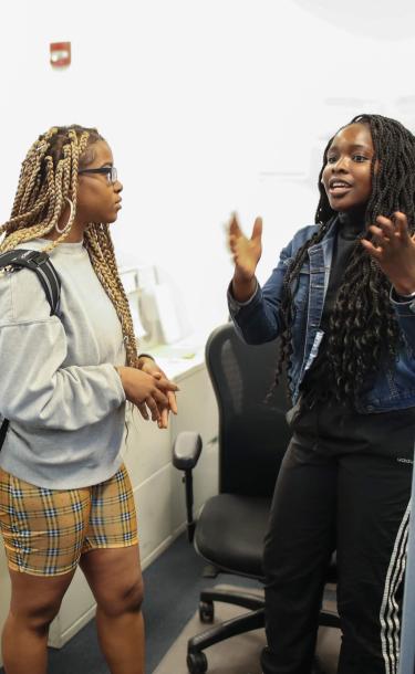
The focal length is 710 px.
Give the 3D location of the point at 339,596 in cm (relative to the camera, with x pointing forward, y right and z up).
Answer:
(152, 28, -56)

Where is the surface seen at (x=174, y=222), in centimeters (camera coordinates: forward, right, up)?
(284, -13, 46)

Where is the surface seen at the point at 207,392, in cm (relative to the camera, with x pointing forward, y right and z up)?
(277, 0, -22)

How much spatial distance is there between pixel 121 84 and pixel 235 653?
6.79 feet

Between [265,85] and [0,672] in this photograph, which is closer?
[0,672]

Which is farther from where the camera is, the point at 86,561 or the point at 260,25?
the point at 260,25

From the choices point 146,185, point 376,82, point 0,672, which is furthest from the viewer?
point 146,185

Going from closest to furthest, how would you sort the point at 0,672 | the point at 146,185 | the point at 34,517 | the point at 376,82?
the point at 34,517, the point at 0,672, the point at 376,82, the point at 146,185

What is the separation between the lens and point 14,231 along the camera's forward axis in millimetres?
1508

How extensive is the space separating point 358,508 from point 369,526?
4 centimetres

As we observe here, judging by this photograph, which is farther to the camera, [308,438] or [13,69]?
[13,69]

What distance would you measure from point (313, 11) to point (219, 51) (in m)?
0.38

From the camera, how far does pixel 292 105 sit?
2.51m

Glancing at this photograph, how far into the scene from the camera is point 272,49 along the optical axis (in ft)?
8.20

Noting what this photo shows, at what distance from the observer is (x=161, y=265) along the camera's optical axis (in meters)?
2.91

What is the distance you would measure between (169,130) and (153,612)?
5.80 ft

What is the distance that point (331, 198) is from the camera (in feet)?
4.71

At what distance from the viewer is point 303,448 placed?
1.53 m

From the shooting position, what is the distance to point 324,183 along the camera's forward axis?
148 cm

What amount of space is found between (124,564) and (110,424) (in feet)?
1.04

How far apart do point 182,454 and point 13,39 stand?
5.39 feet

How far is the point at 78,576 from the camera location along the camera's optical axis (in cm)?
213

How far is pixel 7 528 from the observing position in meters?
1.45
